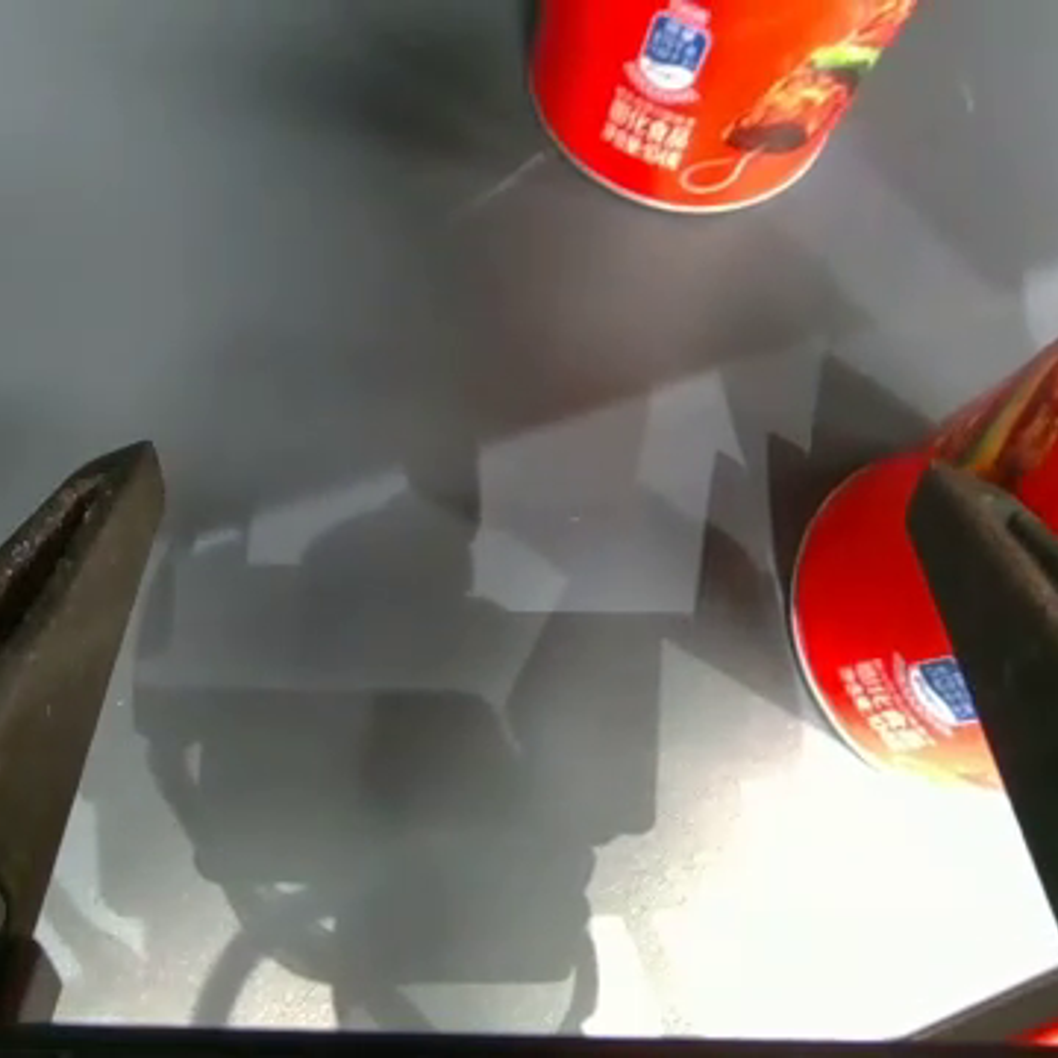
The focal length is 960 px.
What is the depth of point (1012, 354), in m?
0.209
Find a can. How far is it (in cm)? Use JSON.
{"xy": [689, 92], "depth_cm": 16.9}
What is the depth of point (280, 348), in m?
0.185
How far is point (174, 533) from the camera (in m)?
0.174
